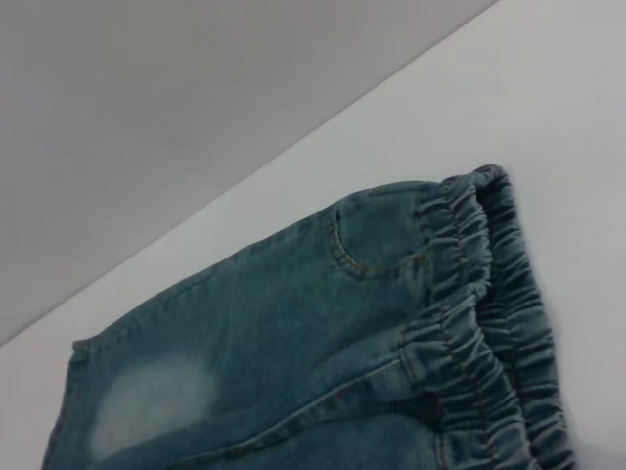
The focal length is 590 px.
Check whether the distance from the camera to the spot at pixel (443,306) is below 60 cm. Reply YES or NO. YES
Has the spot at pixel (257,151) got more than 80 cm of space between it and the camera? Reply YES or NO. NO
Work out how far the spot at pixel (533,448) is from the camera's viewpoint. roughly 26.0 cm
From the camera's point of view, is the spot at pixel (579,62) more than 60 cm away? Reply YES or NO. NO
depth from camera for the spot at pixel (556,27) roughly 37.8 cm
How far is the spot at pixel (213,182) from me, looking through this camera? roughly 58.5 cm
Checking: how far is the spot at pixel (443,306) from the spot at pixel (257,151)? roughly 30.1 cm
